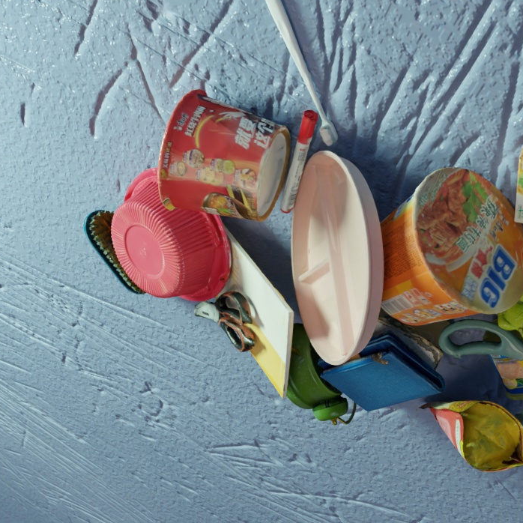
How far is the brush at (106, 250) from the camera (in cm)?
100.8
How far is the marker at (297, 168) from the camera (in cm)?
77.0
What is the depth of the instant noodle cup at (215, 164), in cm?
75.7
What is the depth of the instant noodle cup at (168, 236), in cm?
90.6
